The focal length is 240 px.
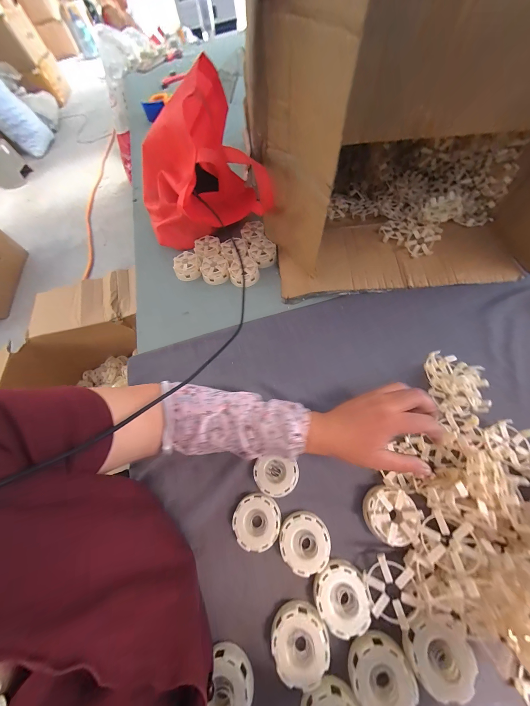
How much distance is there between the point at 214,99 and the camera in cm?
48.1

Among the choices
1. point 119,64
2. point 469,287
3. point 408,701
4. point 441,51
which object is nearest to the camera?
point 408,701

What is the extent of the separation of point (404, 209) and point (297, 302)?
35.2 centimetres

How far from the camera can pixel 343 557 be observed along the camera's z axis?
319 mm

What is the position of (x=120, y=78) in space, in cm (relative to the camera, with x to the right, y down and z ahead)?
(-99.4, -188.6, 165.2)

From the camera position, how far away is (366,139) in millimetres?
414

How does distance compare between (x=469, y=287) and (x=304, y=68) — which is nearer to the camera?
(x=304, y=68)

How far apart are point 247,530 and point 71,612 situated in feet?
0.657

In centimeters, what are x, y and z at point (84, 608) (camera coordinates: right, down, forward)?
(-13.5, 19.1, 18.0)

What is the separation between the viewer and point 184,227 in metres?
0.553

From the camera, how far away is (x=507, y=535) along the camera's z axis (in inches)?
11.59

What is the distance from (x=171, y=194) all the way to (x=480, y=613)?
31.69 inches

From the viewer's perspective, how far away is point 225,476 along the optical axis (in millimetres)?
374

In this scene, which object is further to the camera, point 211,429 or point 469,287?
point 469,287

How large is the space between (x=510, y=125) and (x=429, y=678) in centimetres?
77.5

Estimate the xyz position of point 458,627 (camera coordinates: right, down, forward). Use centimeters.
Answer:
(21.2, 30.1, 26.4)

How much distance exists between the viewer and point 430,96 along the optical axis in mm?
381

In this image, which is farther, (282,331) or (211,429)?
(282,331)

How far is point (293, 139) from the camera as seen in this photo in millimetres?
362

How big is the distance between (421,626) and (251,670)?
0.664 ft

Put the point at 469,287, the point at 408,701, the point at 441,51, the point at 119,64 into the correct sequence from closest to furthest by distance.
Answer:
the point at 408,701, the point at 441,51, the point at 469,287, the point at 119,64

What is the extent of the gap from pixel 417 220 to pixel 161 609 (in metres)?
0.746

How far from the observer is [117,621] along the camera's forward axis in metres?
0.192
